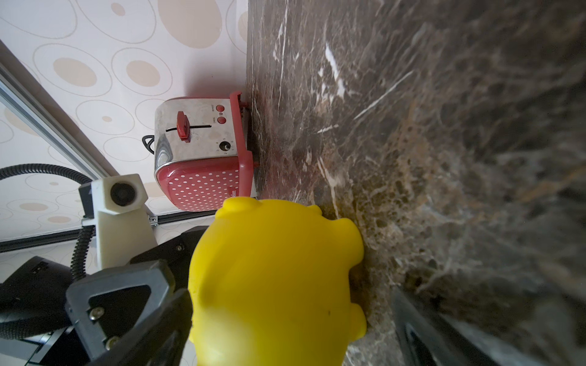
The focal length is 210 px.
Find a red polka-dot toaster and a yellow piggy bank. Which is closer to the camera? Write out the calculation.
Red polka-dot toaster: at (204, 168), depth: about 37.4 cm
Yellow piggy bank: at (255, 285), depth: about 10.1 cm
Compare the depths: 10.1 < 37.4
Answer: yellow piggy bank
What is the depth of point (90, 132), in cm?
50.7
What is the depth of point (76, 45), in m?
0.366
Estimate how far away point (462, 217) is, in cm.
6.9
